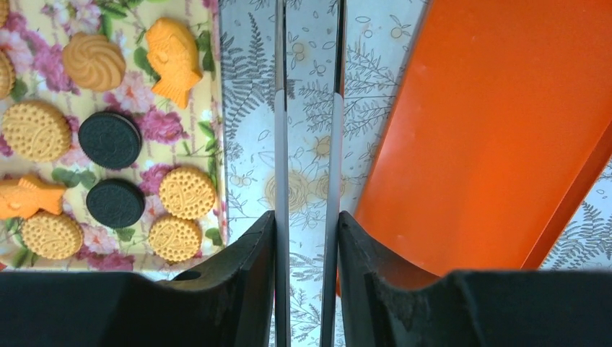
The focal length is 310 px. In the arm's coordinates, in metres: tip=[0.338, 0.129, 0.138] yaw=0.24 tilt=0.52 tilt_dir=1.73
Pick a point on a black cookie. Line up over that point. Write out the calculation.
Black cookie: at (109, 135)
Going straight down, the gripper lands at: (302, 144)
Error right in the image ≈ -0.154 m
Error up in the image ≈ 0.016 m
Image right, in the arm's axes = (cos(yaw), sin(yaw)) = (cos(0.24), sin(0.24)) = (0.971, 0.238)
Image up, in the arm's axes = (-sin(yaw), cos(yaw)) = (-0.238, 0.971)
Move = error right · image right + error up · image up = -0.154 · (0.971, 0.238) + 0.016 · (-0.238, 0.971) = (-0.153, -0.021) m
Target = tip + move = (0.338, 0.129) + (-0.153, -0.021) = (0.185, 0.108) m
Distance to move = √((-0.153)² + (-0.021)²) = 0.154 m
Lined up to begin with (within 0.02 m)? 0.154 ≥ 0.02, so no
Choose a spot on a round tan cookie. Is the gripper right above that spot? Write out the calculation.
Round tan cookie: at (52, 233)
Going straight down, the gripper lands at: (302, 144)
Error right in the image ≈ -0.228 m
Error up in the image ≈ -0.073 m
Image right, in the arm's axes = (cos(yaw), sin(yaw)) = (cos(0.24), sin(0.24)) = (0.971, 0.238)
Image up, in the arm's axes = (-sin(yaw), cos(yaw)) = (-0.238, 0.971)
Move = error right · image right + error up · image up = -0.228 · (0.971, 0.238) + (-0.073) · (-0.238, 0.971) = (-0.204, -0.125) m
Target = tip + move = (0.338, 0.129) + (-0.204, -0.125) = (0.134, 0.004) m
Distance to move = √((-0.204)² + (-0.125)²) = 0.239 m
Lined up (within 0.02 m)? 0.239 ≥ 0.02, so no
